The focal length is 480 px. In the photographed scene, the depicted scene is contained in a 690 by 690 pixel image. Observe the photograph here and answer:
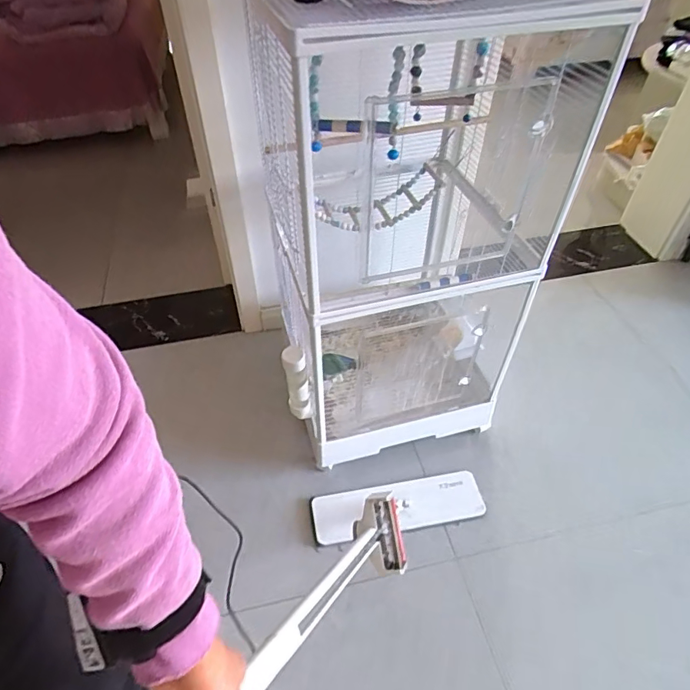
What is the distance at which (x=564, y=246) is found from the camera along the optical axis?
2.001 meters

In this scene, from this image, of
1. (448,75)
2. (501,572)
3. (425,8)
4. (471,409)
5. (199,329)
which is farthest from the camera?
(199,329)

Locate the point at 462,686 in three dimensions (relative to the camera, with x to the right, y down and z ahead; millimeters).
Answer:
(217, 631, 944)

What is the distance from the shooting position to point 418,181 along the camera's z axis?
1137 millimetres

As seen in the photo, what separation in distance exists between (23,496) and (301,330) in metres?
0.897

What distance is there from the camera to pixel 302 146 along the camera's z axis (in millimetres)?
601

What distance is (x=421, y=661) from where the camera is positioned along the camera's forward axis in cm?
96.6

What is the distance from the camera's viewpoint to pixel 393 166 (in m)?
1.149

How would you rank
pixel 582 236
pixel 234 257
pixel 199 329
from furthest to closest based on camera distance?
pixel 582 236 > pixel 199 329 > pixel 234 257

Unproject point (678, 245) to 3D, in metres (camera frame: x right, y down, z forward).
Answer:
(1.175, -0.357, 1.738)

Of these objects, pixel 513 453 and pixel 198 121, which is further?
pixel 513 453

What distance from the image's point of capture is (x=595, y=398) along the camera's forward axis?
136.0cm

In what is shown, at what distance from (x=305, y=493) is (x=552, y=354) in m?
0.812

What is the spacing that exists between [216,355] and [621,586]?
44.01 inches

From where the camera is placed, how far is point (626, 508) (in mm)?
1175

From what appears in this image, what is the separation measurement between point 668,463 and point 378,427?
738 millimetres

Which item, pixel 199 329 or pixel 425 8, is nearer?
pixel 425 8

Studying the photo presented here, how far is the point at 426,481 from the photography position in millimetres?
1186

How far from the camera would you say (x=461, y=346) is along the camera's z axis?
3.953 feet

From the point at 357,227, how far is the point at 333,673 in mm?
900

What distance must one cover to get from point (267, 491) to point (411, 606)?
405 millimetres

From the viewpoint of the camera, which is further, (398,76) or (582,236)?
(582,236)

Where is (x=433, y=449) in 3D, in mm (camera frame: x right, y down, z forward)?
(219, 258, 1232)
